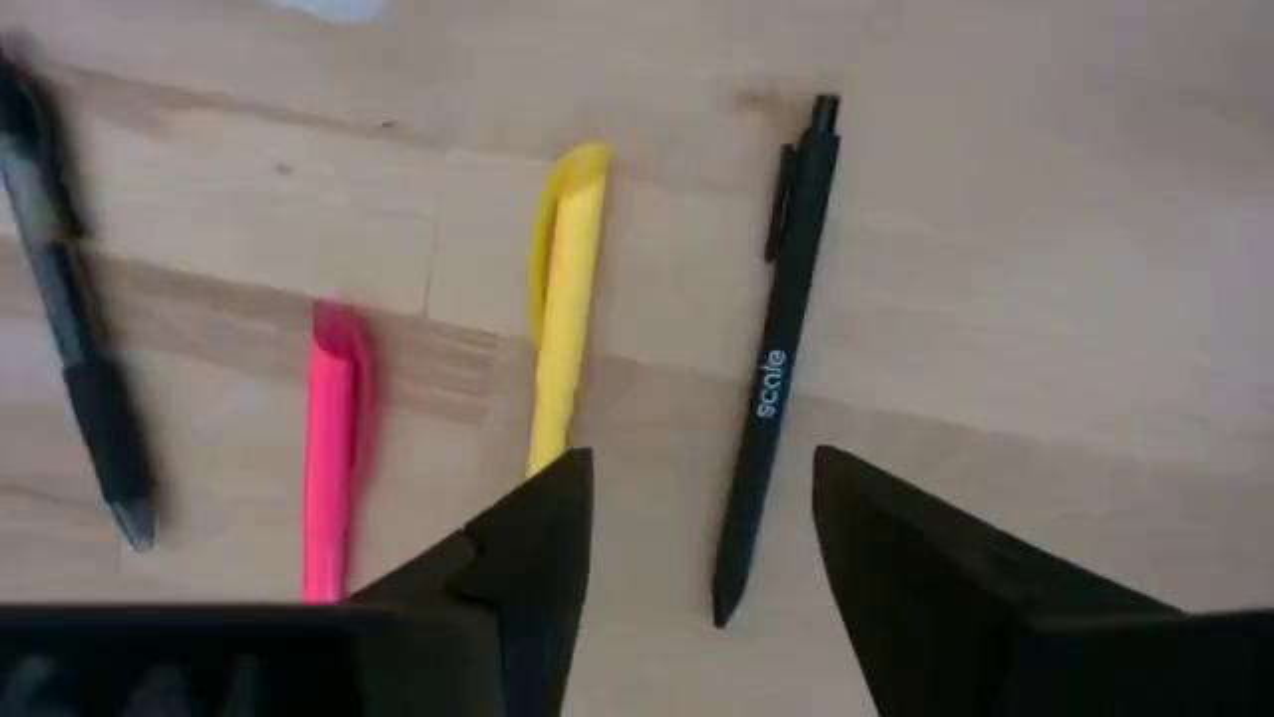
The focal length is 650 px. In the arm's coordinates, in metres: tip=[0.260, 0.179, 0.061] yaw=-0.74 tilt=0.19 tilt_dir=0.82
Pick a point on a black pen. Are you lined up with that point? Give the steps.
Black pen: at (767, 379)
Going straight down, the gripper lands at: (680, 389)
Gap right in the picture ≈ 0.021 m
Gap up in the picture ≈ 0.003 m
Picture right, in the arm's axes = (cos(yaw), sin(yaw)) = (cos(-0.74), sin(-0.74)) = (0.738, -0.674)
Picture up, in the arm's axes = (-sin(yaw), cos(yaw)) = (0.674, 0.738)
Move = gap right · picture right + gap up · picture up = 0.021 · (0.738, -0.674) + 0.003 · (0.674, 0.738) = (0.018, -0.012) m
Goal = tip + move = (0.260, 0.179) + (0.018, -0.012) = (0.278, 0.167) m
Distance to move = √(0.018² + (-0.012)²) = 0.022 m
Lined up (within 0.02 m)? 0.022 ≥ 0.02, so no
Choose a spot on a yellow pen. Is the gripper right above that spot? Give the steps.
Yellow pen: at (562, 299)
Going straight down, the gripper lands at: (680, 389)
Gap right in the picture ≈ -0.030 m
Gap up in the picture ≈ 0.024 m
Picture right, in the arm's axes = (cos(yaw), sin(yaw)) = (cos(-0.74), sin(-0.74)) = (0.738, -0.674)
Picture up, in the arm's axes = (-sin(yaw), cos(yaw)) = (0.674, 0.738)
Move = gap right · picture right + gap up · picture up = -0.030 · (0.738, -0.674) + 0.024 · (0.674, 0.738) = (-0.006, 0.038) m
Goal = tip + move = (0.260, 0.179) + (-0.006, 0.038) = (0.254, 0.217) m
Distance to move = √((-0.006)² + 0.038²) = 0.038 m
Lined up (within 0.02 m)? 0.038 ≥ 0.02, so no
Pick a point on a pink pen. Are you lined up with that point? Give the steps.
Pink pen: at (335, 439)
Going straight down, the gripper lands at: (680, 389)
Gap right in the picture ≈ -0.090 m
Gap up in the picture ≈ -0.012 m
Picture right, in the arm's axes = (cos(yaw), sin(yaw)) = (cos(-0.74), sin(-0.74)) = (0.738, -0.674)
Picture up, in the arm's axes = (-sin(yaw), cos(yaw)) = (0.674, 0.738)
Move = gap right · picture right + gap up · picture up = -0.090 · (0.738, -0.674) + (-0.012) · (0.674, 0.738) = (-0.075, 0.052) m
Goal = tip + move = (0.260, 0.179) + (-0.075, 0.052) = (0.185, 0.231) m
Distance to move = √((-0.075)² + 0.052²) = 0.091 m
Lined up (within 0.02 m)? 0.091 ≥ 0.02, so no
